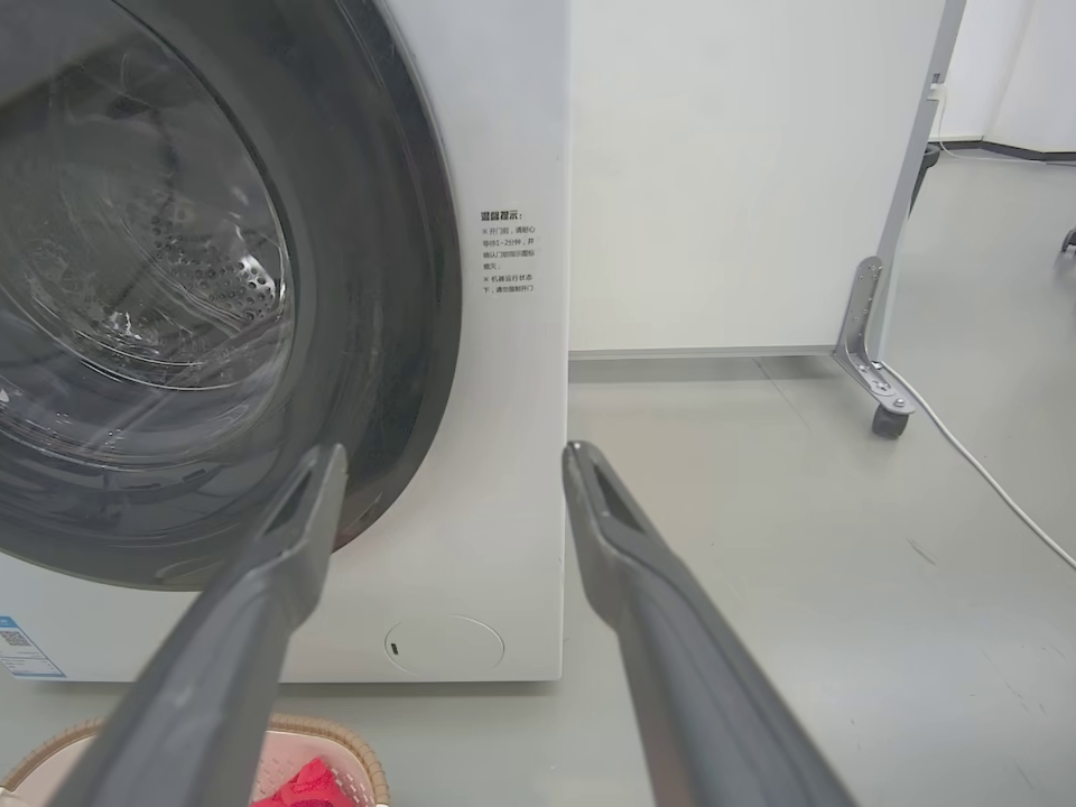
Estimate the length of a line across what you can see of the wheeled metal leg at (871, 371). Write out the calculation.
Physical span ≈ 24.8 cm
Edges: (853, 286), (886, 437)
Span in pixels = sqrt((886 - 853)^2 + (437 - 286)^2) = 155 px
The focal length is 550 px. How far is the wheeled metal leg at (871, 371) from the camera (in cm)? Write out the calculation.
Distance = focal length * physical span / span in pixels = 550 * 24.8 / 155 = 88.0 cm
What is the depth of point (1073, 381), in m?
0.901
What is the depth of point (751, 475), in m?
0.765
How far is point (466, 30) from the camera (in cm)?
23.6
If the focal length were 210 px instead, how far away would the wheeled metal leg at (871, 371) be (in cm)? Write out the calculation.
Distance = focal length * physical span / span in pixels = 210 * 24.8 / 155 = 33.6 cm
